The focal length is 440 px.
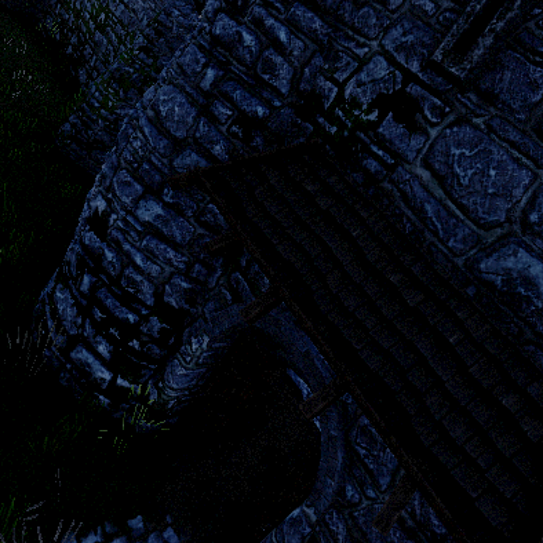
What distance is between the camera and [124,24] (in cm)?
1632

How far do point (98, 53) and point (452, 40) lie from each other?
16784mm

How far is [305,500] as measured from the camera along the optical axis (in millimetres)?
6161

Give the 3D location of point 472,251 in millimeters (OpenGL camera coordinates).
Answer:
(2163, 224, -4531)

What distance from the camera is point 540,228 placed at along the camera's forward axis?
13.3 feet

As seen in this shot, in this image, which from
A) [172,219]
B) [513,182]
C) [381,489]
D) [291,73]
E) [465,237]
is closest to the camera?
[513,182]

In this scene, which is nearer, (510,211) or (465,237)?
(510,211)

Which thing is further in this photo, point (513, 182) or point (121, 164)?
point (121, 164)

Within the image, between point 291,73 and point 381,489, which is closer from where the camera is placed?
point 381,489

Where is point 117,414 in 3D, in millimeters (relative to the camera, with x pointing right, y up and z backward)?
(-2810, -2626, -8701)

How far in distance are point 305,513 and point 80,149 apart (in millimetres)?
12451

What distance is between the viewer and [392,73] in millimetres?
5232

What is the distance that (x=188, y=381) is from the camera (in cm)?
805

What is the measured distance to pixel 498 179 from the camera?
4.34 meters

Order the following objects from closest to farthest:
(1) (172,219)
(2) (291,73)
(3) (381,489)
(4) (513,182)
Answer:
(4) (513,182) → (3) (381,489) → (2) (291,73) → (1) (172,219)

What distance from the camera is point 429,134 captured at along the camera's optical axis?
16.0 feet

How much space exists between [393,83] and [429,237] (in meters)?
1.99

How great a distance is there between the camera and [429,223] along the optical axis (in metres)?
4.87

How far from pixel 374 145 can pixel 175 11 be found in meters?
10.4

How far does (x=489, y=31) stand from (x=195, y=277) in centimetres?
555

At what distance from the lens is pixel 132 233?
7.55 metres

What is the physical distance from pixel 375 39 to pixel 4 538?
8394mm

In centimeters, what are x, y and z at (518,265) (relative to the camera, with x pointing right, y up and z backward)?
(250, 7, -420)
